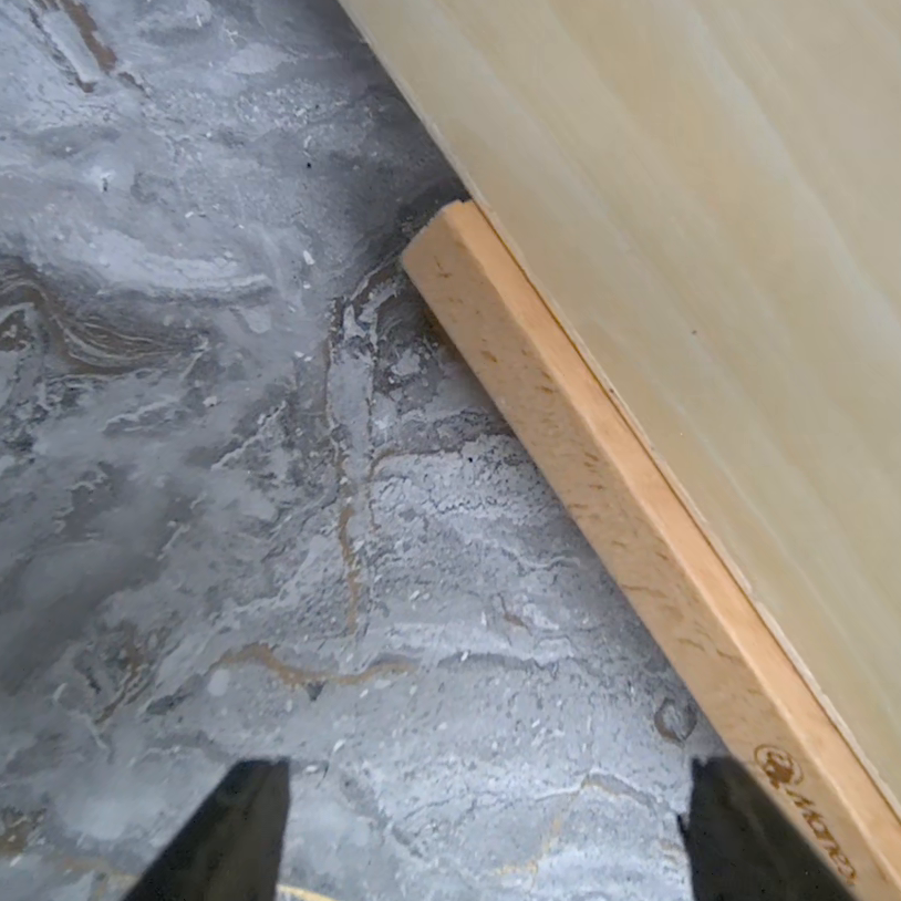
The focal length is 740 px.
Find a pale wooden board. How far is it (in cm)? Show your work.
Pixel: (690, 601)
Endpoints: (650, 629), (730, 574)
Size in pixels = √((730 − 650)² + (629 − 574)²) = 97 px
True size ≈ 2.4 cm
Depth = focal length × true size / size in pixels = 740 × 2.4 / 97 = 18.3 cm
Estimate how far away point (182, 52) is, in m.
0.199
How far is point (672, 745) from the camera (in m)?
0.209
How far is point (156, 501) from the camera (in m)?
0.169
